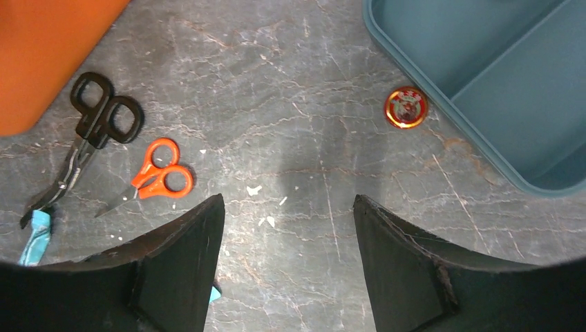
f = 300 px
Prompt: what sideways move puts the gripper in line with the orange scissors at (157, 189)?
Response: Left: 98 mm

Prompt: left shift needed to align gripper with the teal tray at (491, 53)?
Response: Nope

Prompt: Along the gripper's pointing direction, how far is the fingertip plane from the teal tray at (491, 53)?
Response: 83 mm

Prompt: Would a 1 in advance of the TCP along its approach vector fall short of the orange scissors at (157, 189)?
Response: Yep

